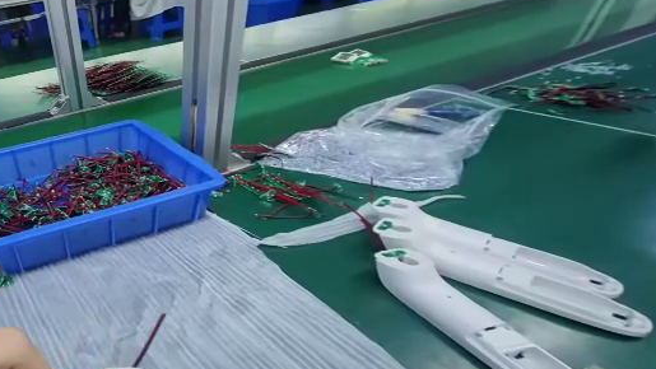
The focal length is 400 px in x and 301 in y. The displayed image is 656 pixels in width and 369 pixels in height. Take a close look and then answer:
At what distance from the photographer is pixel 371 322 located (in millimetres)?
385

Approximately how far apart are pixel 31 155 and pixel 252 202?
254 mm

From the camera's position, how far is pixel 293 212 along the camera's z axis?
0.485m

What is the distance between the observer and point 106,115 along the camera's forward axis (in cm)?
69.8

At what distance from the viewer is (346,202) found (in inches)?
20.41

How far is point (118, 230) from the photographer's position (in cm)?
36.3

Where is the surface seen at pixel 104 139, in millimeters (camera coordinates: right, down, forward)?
(-224, -66, 455)

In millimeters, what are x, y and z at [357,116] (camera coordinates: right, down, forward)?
(35, -101, 569)

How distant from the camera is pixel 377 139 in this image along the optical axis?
0.558m

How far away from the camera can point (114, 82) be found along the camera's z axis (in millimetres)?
733

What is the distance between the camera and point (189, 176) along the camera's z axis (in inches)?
17.03

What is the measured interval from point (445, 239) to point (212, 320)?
0.216m

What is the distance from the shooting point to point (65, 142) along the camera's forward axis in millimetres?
418

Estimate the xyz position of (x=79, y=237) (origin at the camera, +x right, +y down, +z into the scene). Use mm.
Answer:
(-187, 72, 334)
